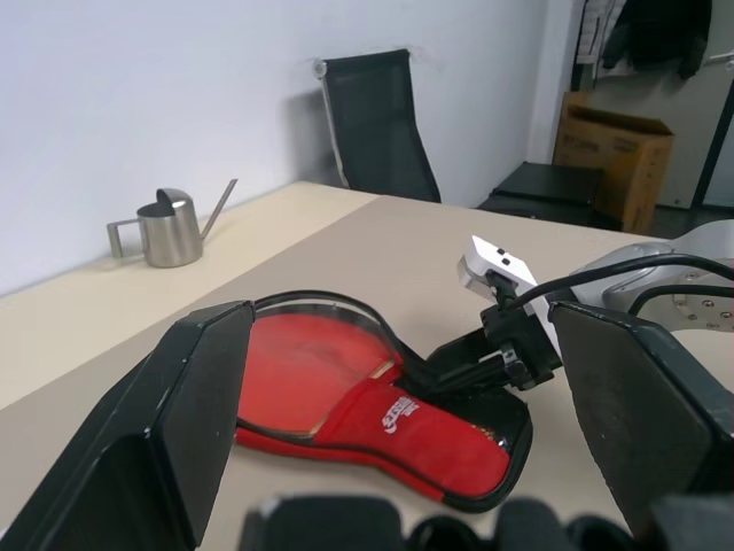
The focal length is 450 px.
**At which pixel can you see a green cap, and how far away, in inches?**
No green cap visible.

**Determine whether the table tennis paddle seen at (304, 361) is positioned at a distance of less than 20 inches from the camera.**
Yes.

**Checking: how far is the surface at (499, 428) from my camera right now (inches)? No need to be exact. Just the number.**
12

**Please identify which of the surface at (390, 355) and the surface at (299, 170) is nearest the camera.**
surface at (390, 355)

